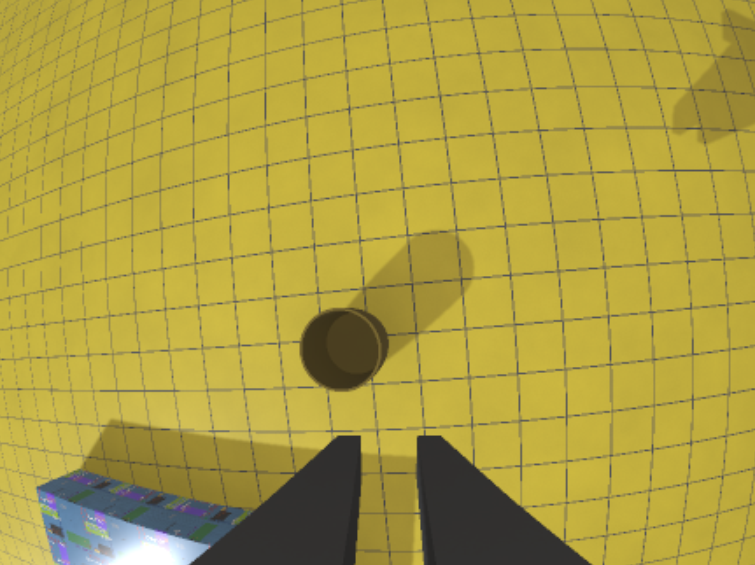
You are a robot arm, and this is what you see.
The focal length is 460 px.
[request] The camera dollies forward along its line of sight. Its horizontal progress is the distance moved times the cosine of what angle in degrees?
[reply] 79 deg.
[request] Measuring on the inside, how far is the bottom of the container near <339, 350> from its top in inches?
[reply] 1.4 inches.
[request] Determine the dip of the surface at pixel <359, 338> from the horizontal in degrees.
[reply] 0 deg.
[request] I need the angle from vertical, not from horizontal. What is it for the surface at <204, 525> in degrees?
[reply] 0 deg.
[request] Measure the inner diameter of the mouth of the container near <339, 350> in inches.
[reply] 1.5 inches.
